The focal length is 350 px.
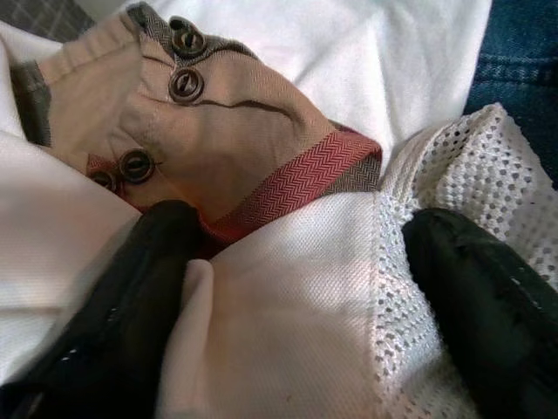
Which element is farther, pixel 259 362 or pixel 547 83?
pixel 547 83

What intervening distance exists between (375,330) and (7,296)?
2.94 inches

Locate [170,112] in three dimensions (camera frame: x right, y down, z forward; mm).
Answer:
(-33, -28, 105)

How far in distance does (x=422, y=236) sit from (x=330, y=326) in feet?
0.113

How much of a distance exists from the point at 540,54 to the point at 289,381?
11.5 centimetres

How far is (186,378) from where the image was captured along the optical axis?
0.064 meters

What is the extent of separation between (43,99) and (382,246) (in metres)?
0.111

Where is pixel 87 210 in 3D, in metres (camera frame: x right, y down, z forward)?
(-0.048, 0.001, 0.088)

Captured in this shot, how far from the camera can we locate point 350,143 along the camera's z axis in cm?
9.3

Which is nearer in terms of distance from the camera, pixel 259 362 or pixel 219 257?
pixel 259 362

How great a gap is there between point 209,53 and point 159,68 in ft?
0.054

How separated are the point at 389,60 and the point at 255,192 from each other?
0.214 ft

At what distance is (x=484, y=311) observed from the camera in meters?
0.064

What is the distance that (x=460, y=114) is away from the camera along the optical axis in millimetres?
107

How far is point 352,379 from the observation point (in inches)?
2.28

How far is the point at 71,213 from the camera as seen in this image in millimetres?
85

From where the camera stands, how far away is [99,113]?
0.106 meters

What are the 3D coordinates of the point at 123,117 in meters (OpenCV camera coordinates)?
(-0.046, -0.026, 0.104)

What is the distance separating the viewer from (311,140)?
0.093 meters

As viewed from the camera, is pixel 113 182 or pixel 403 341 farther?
pixel 113 182

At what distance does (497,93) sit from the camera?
0.349 ft
